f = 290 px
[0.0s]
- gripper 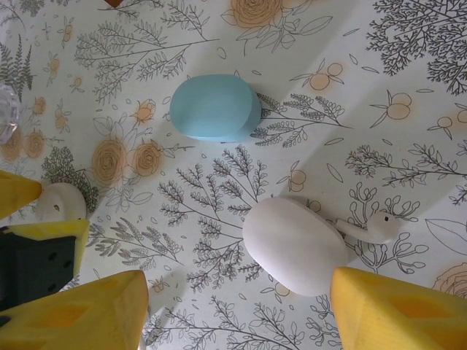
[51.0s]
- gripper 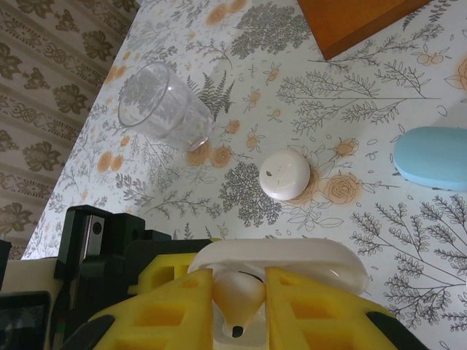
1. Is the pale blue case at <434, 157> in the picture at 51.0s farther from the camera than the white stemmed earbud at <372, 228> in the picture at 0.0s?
yep
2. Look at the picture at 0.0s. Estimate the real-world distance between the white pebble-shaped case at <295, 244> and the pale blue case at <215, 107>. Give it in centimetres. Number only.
9.2
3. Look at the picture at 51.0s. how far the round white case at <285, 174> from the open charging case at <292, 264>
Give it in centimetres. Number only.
17.5
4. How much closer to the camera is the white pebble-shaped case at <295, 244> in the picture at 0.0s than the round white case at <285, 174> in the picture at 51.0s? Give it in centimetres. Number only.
11.6
